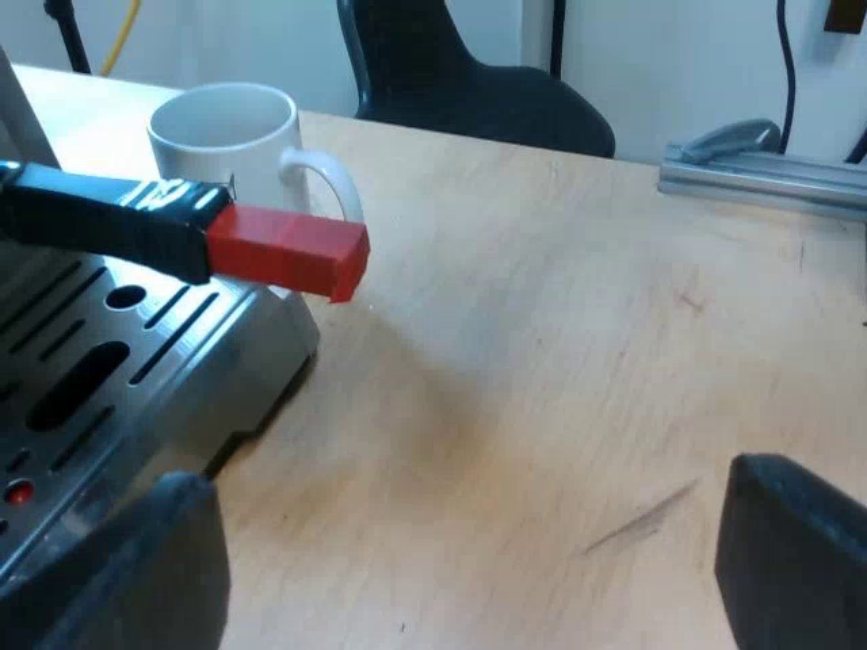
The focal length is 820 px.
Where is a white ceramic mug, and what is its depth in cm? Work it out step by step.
Position in the image: (248, 159)
Endpoints: (148, 127), (332, 157)
Apparent size = √((332 - 148)² + (157 - 127)²) = 186 px
Real size ≈ 10.3 cm
Distance from the camera = focal length · real size / apparent size = 820 · 10.3 / 186 = 45.4 cm
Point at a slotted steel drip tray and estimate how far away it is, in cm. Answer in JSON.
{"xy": [137, 371], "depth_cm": 35.3}
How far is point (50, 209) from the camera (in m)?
0.26
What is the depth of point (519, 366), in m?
0.44
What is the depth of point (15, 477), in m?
0.31
